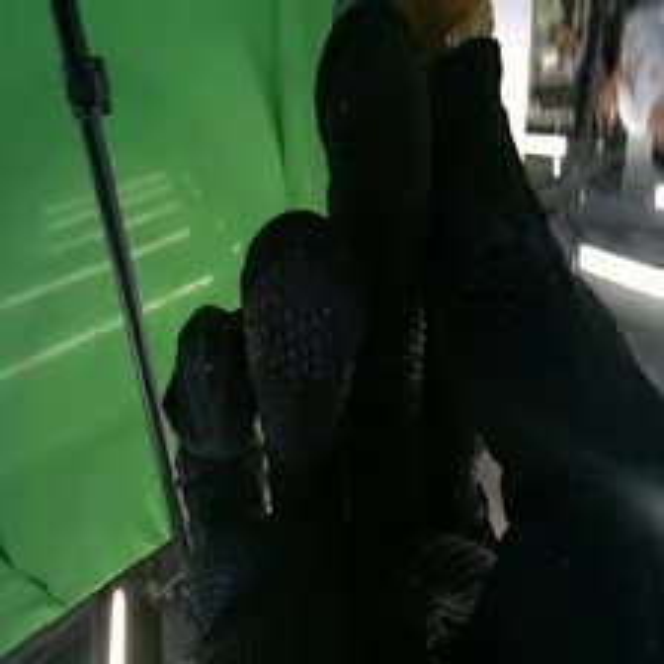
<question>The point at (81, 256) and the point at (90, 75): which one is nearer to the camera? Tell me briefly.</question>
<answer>Closer: the point at (90, 75)</answer>
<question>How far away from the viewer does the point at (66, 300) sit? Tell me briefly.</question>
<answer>Depth: 107.0 cm.</answer>
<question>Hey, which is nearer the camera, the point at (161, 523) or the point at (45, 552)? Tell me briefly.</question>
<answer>The point at (45, 552) is the nearer one.</answer>
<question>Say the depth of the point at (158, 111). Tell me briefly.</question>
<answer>That's 104.1 cm.</answer>
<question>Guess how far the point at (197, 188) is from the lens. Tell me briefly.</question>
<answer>114.6 cm or so.</answer>
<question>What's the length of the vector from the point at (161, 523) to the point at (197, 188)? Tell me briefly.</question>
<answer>About 81.3 cm, straight-line.</answer>
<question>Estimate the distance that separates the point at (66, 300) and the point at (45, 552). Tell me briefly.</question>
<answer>Close to 53.8 cm.</answer>
